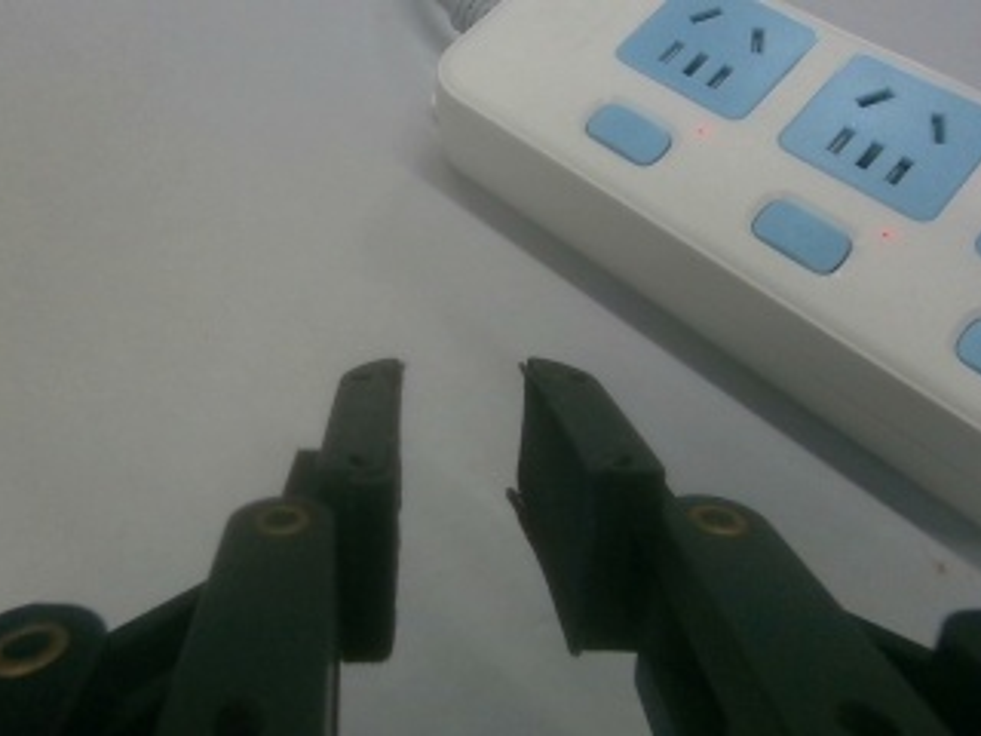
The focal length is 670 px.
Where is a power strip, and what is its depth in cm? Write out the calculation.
Position in the image: (804, 188)
Endpoints: (718, 342), (907, 63)
Size in the image = √((907 − 718)² + (342 − 63)²) = 337 px
Physical size ≈ 7.3 cm
Depth = focal length × physical size ÷ size in the image = 670 × 7.3 ÷ 337 = 14.5 cm
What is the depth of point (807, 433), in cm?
14.6
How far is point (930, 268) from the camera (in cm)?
12.6
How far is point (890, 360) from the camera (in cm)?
12.1
